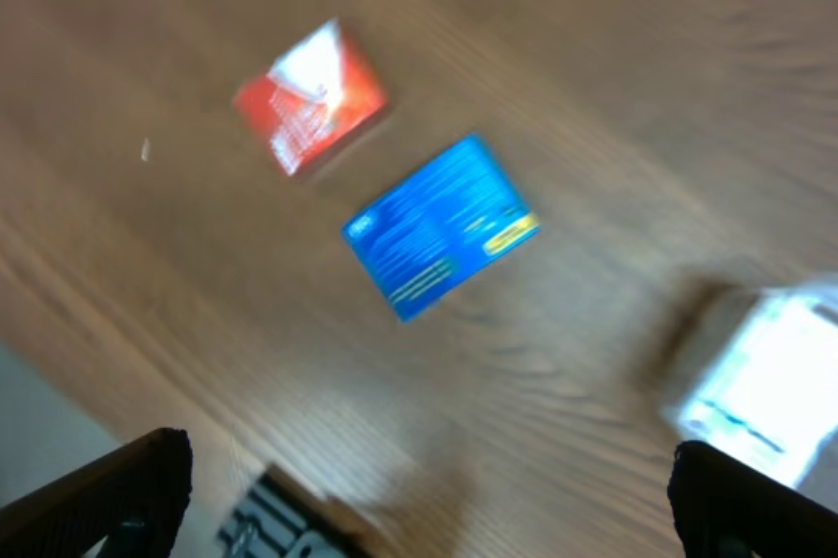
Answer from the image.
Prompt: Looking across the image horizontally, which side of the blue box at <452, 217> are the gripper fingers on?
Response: left

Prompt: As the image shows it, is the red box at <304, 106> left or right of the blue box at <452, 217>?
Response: left

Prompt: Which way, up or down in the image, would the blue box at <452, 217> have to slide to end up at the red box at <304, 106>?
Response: up

